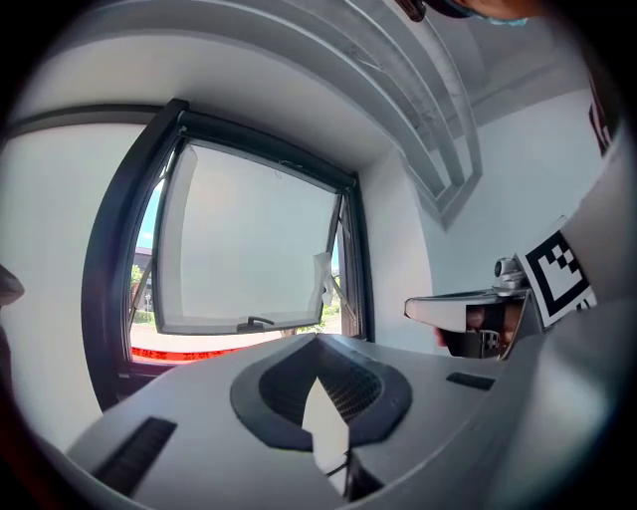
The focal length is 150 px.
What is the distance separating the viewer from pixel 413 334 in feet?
1.504

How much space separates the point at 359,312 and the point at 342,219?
0.483 m

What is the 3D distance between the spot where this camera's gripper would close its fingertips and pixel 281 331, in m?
0.743

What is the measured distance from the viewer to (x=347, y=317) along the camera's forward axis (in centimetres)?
72.8

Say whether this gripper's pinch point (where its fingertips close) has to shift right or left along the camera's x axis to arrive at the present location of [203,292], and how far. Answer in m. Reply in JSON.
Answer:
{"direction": "left", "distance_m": 0.477}

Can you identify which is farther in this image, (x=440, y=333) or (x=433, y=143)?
(x=433, y=143)

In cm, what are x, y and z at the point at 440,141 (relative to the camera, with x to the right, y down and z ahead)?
(81.9, -74.9, 69.7)

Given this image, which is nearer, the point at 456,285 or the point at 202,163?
the point at 202,163

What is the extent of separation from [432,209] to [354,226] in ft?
2.673

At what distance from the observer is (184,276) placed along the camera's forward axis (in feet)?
1.553

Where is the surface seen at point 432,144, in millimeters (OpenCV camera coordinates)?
(786, -748, 748)

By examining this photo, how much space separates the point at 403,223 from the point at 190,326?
3.243 feet

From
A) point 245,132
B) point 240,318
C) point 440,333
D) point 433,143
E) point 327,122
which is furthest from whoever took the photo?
point 433,143

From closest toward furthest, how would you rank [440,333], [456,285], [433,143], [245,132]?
[440,333]
[245,132]
[433,143]
[456,285]

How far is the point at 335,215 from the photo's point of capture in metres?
0.819

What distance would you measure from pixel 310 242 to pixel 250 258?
31.0 centimetres

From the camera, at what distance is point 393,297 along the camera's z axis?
0.553m

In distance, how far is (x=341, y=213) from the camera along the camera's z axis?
812 millimetres

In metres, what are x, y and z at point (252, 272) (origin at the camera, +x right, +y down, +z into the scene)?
(-0.290, 0.083, 0.631)

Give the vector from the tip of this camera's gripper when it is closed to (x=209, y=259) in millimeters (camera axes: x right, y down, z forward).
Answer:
(-442, -30, 416)

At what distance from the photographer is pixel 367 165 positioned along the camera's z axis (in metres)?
0.734

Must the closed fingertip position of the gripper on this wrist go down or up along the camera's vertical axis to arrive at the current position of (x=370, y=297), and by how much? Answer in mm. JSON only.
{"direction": "down", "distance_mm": 140}

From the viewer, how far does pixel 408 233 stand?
0.534m

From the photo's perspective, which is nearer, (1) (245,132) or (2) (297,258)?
(1) (245,132)

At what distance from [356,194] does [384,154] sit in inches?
10.01

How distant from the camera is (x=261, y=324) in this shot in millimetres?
649

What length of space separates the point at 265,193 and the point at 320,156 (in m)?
0.342
